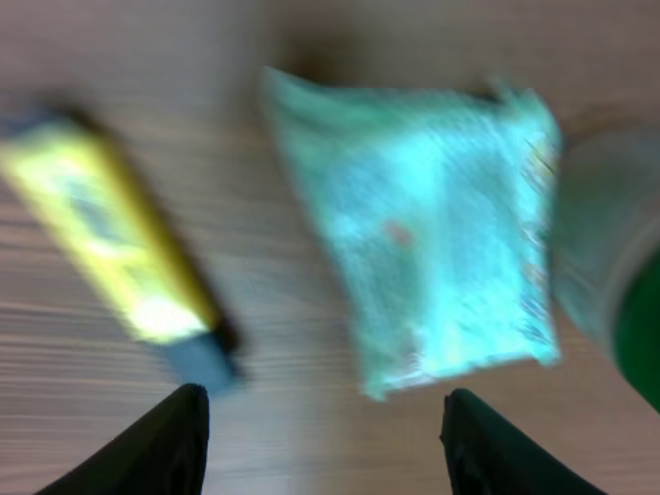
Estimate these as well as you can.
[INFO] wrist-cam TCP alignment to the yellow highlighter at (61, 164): Left: 0.080 m, up: 0.039 m
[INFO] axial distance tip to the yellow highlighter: 0.056 m
